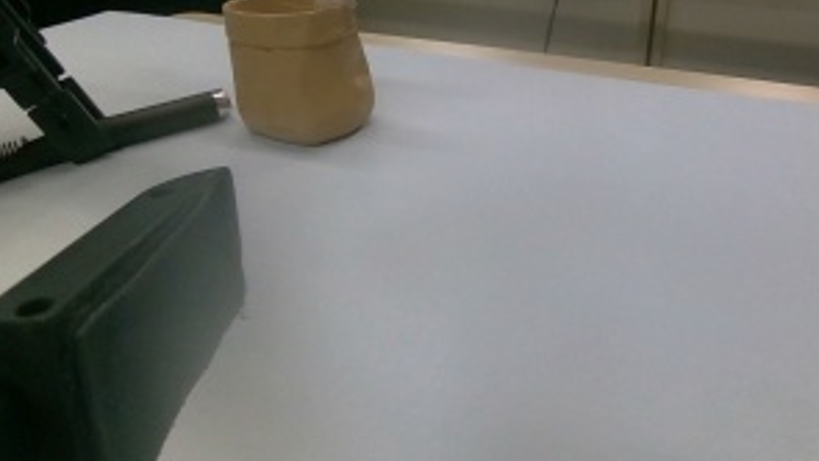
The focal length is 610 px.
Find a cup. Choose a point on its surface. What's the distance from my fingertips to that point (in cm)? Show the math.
Where the fingertips would meet: pixel (524, 181), depth ≈ 11.2 cm
Cup: pixel (298, 59), depth ≈ 33.6 cm
Forward = object depth - fingertip depth = 33.6 - 11.2 = 22.4 cm
Right of the fingertips ≈ -10.8 cm
Down from the fingertips ≈ -5.5 cm
Distance = sqrt(forward^2 + right^2 + down^2) = sqrt(22.4^2 + (-10.8)^2 + (-5.5)^2) = 25.5 cm
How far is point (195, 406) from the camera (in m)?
0.19
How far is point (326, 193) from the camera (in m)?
0.31
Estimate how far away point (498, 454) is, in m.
0.17
